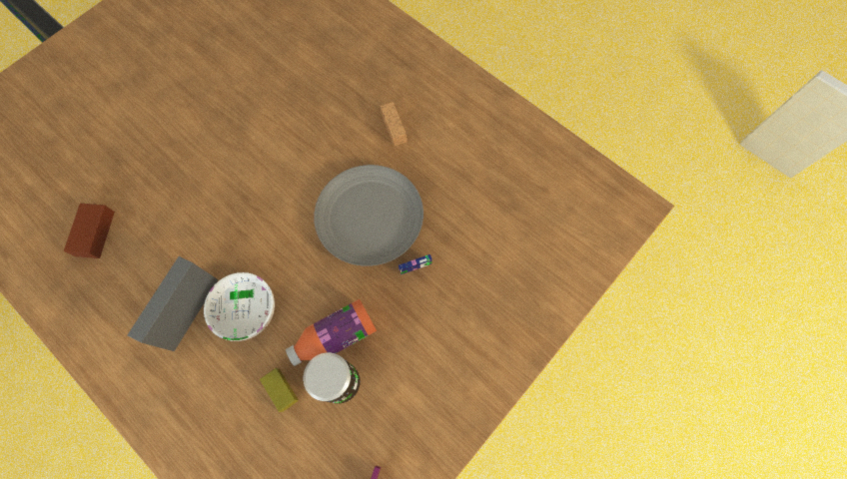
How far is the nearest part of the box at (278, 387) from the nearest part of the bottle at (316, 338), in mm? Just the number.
26

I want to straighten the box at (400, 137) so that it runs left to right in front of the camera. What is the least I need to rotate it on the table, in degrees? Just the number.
70

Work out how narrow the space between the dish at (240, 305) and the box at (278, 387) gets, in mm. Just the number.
65

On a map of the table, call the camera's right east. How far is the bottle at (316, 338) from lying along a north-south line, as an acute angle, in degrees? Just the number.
61

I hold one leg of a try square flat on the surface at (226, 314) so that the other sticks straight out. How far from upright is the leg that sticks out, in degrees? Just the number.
0

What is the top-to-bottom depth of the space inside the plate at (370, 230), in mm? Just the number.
19

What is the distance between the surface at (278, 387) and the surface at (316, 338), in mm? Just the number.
101

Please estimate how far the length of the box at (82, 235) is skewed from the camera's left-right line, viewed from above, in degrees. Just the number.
85

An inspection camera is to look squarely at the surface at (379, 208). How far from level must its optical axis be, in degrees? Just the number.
90

